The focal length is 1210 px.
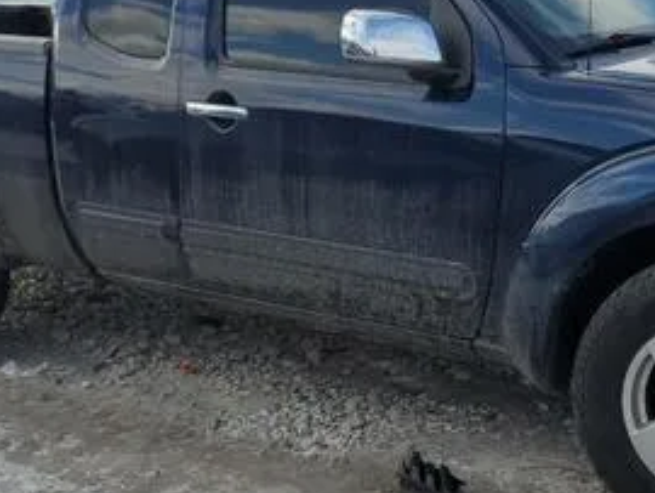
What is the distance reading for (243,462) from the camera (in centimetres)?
398

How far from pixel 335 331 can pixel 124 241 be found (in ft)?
2.92

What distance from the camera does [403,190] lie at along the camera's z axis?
12.0ft

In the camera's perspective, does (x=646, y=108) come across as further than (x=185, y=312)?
No

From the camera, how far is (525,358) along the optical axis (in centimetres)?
348

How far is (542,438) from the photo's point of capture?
4.08m

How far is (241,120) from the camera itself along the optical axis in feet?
13.0

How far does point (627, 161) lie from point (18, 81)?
7.85 feet

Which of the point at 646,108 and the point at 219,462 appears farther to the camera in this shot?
the point at 219,462

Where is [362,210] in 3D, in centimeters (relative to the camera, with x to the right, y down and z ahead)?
(11, -11, 375)

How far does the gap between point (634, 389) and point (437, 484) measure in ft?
2.41

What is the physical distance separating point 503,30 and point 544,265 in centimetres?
71

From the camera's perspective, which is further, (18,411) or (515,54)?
(18,411)

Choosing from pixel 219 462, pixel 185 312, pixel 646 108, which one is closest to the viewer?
pixel 646 108

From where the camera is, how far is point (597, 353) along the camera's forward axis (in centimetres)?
328

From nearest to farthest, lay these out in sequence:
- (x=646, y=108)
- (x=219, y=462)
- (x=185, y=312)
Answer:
(x=646, y=108) → (x=219, y=462) → (x=185, y=312)

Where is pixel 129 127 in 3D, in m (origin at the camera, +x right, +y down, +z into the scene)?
(-0.68, -0.41, 4.25)

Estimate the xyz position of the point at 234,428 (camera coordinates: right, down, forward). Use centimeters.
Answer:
(-32, 63, 425)

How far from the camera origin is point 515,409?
4.33 meters

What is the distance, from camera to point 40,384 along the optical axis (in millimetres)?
4736

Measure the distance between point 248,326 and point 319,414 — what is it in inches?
39.1

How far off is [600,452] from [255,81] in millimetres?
1610

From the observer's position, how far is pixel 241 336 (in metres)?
5.14
